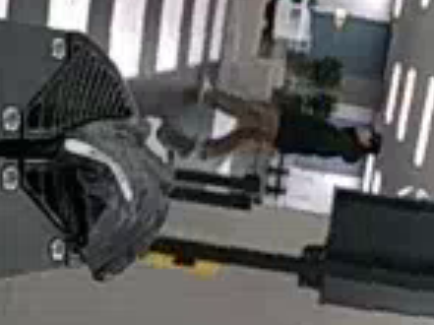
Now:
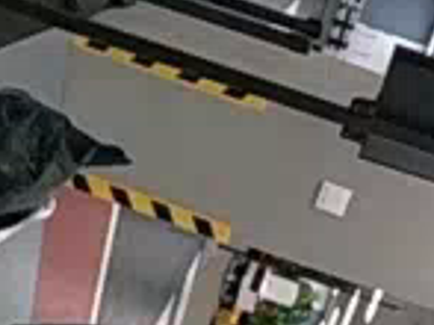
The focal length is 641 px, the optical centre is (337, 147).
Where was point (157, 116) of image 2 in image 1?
[108, 299]
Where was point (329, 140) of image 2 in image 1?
[286, 292]
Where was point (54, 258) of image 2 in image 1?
out of view
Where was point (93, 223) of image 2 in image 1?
out of view
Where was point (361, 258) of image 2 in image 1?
out of view
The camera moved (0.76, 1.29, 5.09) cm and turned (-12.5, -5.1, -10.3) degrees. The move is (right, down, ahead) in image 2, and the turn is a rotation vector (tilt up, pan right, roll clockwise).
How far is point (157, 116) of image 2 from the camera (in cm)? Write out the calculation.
Match in image 1: (108, 299)
Lens distortion: small
Without the rotation = (108, 299) rotated by (12.5, 5.1, 10.3) degrees = (164, 119)
Shift in x = 164 - 157 = 7 px, too small to triangulate
Estimated depth ~ 246.5 cm
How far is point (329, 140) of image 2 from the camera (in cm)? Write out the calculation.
Match in image 1: (286, 292)
Lens distortion: small
Without the rotation = (286, 292) rotated by (12.5, 5.1, 10.3) degrees = (332, 144)
Shift in y = 144 - 140 = 4 px, too small to triangulate
Estimated depth ~ 243.8 cm
